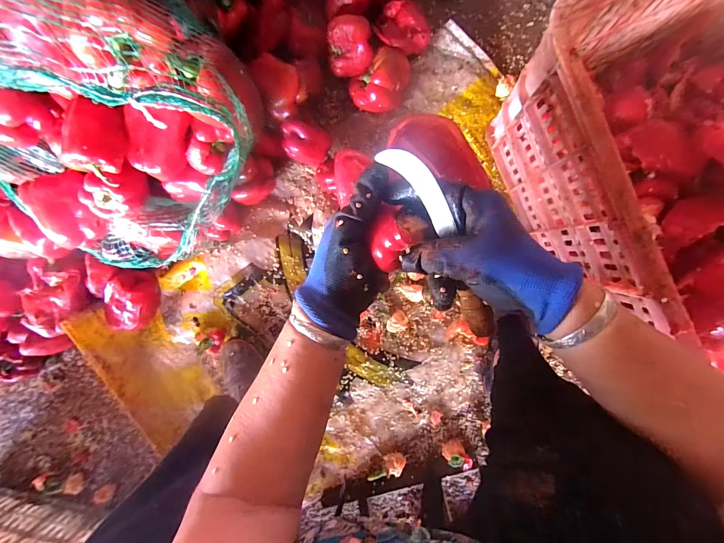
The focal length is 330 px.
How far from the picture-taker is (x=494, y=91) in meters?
0.564

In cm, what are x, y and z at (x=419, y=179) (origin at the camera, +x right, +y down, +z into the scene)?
(4.6, -7.3, 25.8)

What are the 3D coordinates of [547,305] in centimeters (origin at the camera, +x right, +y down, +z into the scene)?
(13.5, 2.5, 23.8)

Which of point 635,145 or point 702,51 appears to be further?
point 702,51

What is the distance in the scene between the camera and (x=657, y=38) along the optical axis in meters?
0.462

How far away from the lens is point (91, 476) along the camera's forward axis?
719 mm

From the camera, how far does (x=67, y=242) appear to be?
1.680ft

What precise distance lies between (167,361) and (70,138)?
1.428 feet

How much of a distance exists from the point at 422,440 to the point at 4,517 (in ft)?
2.778

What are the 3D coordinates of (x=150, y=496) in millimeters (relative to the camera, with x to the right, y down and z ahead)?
(-210, 224, 331)

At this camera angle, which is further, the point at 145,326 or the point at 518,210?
the point at 145,326

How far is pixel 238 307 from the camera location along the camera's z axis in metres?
0.639

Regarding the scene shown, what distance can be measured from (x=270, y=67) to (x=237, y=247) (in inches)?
12.01

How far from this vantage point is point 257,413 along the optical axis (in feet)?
0.910

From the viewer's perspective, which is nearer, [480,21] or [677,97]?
[677,97]

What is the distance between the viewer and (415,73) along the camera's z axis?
0.588 m

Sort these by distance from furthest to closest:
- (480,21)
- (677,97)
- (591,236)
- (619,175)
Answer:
(480,21), (677,97), (591,236), (619,175)

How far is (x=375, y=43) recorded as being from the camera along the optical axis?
0.543 m

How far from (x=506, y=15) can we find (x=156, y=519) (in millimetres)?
854

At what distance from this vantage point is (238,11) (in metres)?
0.494

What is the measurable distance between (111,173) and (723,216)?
2.531 ft

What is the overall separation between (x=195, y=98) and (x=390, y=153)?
9.25 inches

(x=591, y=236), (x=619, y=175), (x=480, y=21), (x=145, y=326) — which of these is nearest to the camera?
(x=619, y=175)
